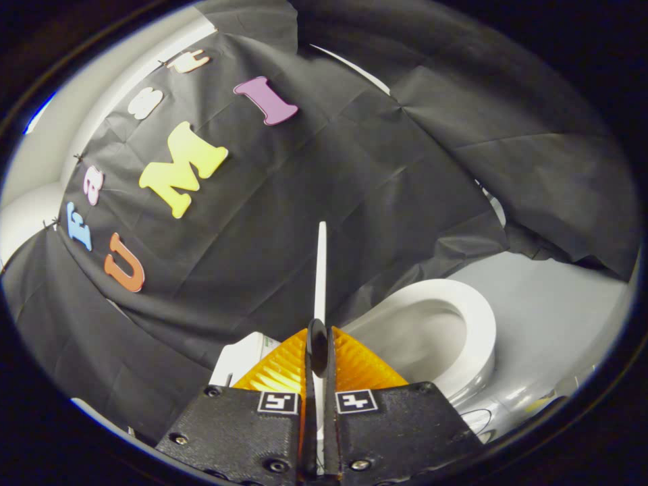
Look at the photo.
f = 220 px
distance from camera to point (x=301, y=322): 114.6 cm.
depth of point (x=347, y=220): 98.2 cm.
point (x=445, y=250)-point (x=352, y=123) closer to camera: Point (x=352, y=123).
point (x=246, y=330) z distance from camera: 109.7 cm.
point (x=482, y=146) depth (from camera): 48.3 cm.
